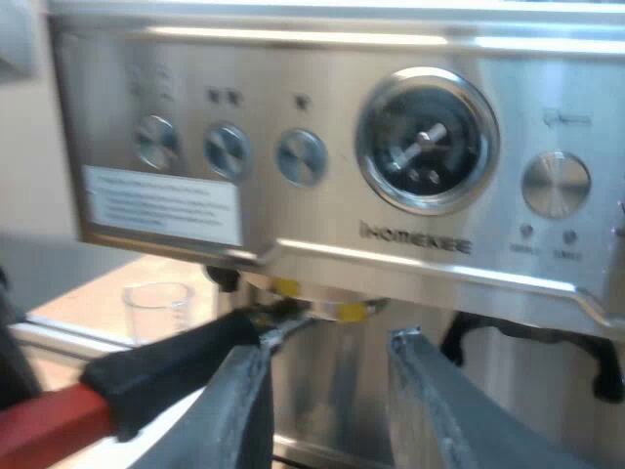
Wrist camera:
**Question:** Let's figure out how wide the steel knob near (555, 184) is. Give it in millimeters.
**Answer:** 19mm

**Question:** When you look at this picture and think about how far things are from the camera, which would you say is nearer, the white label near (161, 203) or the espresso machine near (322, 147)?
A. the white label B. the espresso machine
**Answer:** B.

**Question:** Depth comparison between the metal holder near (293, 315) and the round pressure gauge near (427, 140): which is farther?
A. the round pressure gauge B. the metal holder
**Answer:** B.

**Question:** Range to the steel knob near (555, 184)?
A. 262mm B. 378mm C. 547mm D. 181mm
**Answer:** D.

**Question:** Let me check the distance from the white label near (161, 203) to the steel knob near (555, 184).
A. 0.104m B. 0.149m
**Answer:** B.

